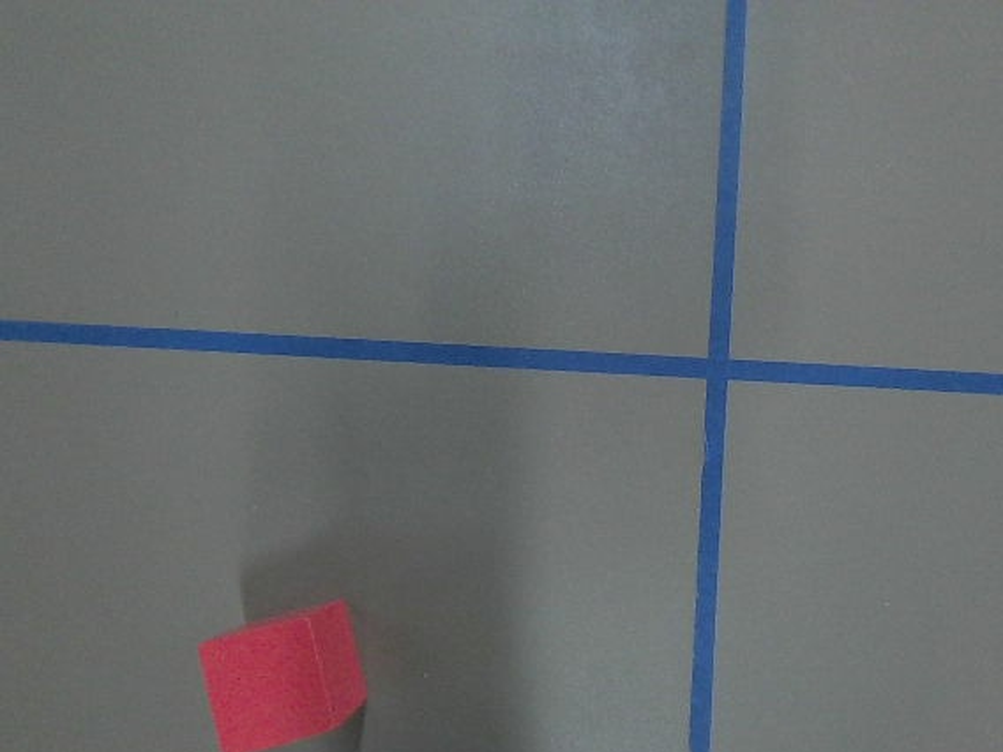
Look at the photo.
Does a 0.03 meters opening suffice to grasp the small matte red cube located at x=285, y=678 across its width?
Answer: No
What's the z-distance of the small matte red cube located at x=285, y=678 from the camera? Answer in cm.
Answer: 34.4 centimeters
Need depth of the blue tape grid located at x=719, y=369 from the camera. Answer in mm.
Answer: 399 millimeters
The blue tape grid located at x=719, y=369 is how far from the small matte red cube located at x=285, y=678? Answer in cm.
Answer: 24.2 centimeters
